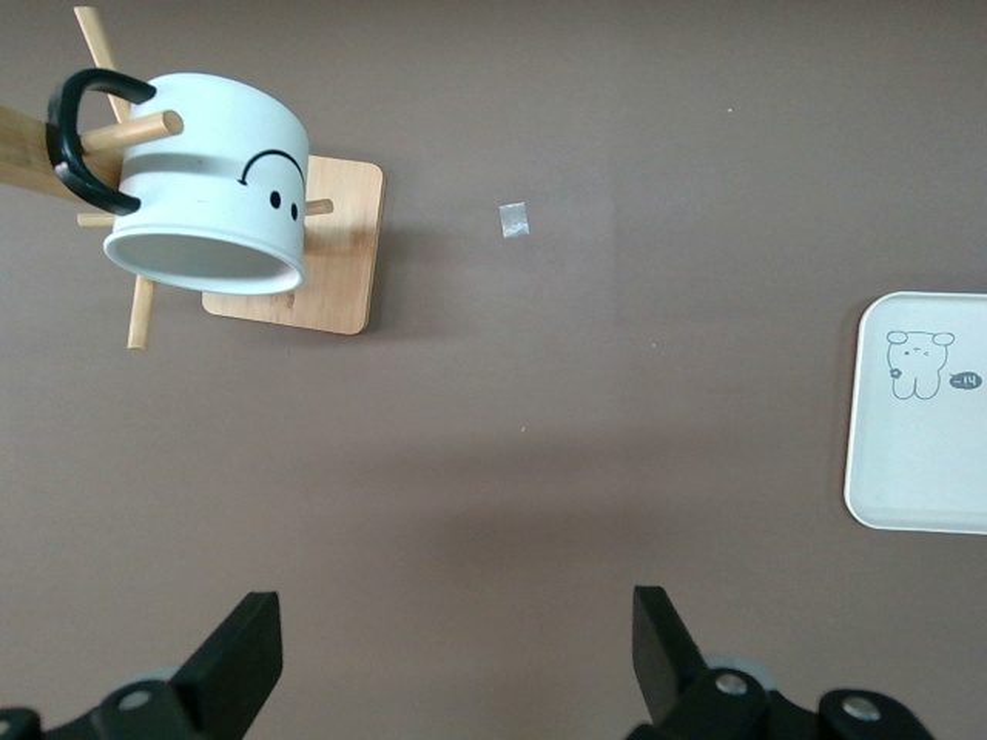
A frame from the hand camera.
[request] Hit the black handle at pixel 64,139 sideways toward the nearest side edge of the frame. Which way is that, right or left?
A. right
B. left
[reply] B
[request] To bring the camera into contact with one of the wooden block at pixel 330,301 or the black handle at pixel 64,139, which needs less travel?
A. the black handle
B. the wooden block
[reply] A
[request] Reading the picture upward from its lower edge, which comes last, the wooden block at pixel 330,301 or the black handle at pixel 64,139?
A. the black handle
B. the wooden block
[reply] A
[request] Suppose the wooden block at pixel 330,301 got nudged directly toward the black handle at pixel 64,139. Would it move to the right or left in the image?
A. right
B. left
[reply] B
